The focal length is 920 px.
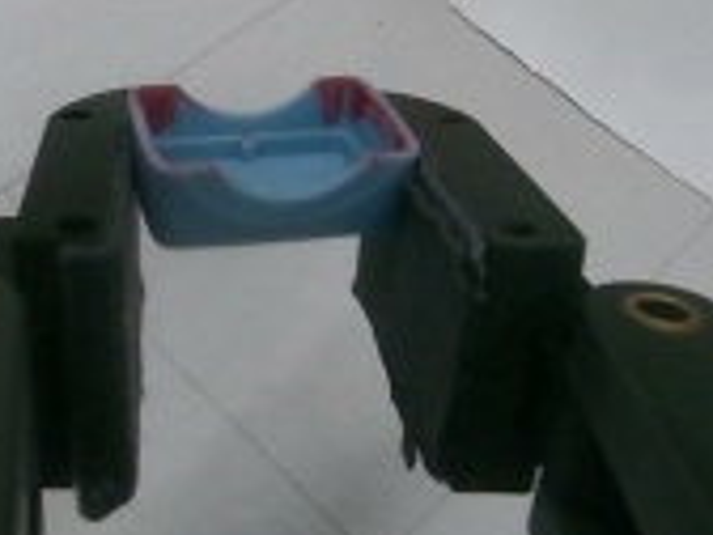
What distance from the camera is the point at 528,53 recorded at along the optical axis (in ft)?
0.644

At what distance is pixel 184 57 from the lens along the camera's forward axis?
18.5 centimetres

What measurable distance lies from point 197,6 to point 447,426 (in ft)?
0.453

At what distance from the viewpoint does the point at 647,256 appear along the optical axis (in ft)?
0.567

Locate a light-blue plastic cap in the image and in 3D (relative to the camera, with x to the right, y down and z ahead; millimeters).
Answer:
(269, 167), at (-8, -9, 81)

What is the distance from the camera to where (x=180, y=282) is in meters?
0.157

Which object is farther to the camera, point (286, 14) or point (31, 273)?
point (286, 14)

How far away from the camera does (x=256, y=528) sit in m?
0.137

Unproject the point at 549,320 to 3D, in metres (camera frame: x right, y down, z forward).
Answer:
(0.015, 0.004, 0.075)

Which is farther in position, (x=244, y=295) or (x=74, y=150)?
(x=244, y=295)

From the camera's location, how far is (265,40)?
0.190m

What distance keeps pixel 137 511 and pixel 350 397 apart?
0.038m

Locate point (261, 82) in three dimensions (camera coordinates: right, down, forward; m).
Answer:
(-0.019, -0.037, 0.184)

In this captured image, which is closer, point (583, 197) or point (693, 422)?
point (693, 422)

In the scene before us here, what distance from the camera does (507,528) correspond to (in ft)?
0.469

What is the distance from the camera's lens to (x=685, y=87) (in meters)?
0.196

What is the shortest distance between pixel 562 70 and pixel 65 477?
0.148 m

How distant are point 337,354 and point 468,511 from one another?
0.032 meters
